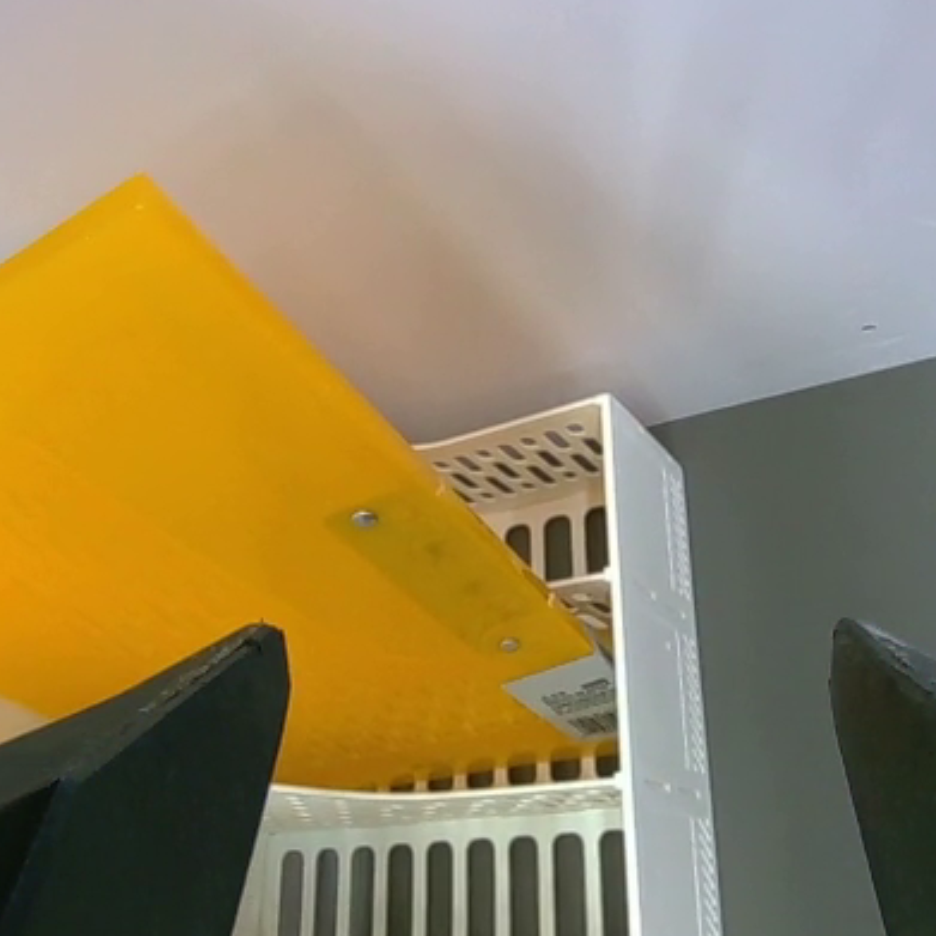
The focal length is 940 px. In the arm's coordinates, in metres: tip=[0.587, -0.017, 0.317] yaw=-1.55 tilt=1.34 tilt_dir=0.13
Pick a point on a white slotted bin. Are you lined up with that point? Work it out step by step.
White slotted bin: pixel (496, 930)
Where the gripper would land if it went straight down: (874, 841)
Gap right in the image ≈ -0.177 m
Gap up in the image ≈ -0.030 m
Image right, in the arm's axes = (cos(yaw), sin(yaw)) = (cos(-1.55), sin(-1.55)) = (0.021, -1.000)
Image up, in the arm's axes = (-sin(yaw), cos(yaw)) = (1.000, 0.021)
Move = gap right * image right + gap up * image up = -0.177 * (0.021, -1.000) + (-0.030) * (1.000, 0.021) = (-0.034, 0.176) m
Target = tip + move = (0.587, -0.017) + (-0.034, 0.176) = (0.553, 0.159) m
Length of the move = sqrt((-0.034)^2 + 0.176^2) = 0.179 m
Lined up (within 0.02 m)? 0.179 >= 0.02, so no
